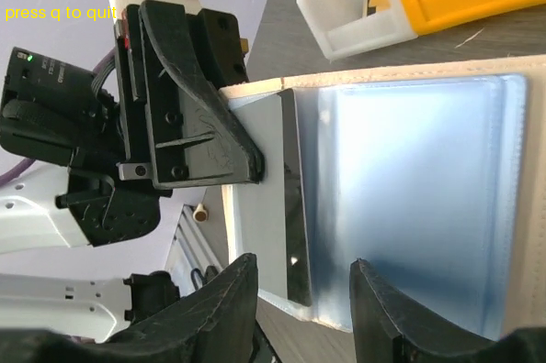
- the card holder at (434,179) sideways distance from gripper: 40 mm right
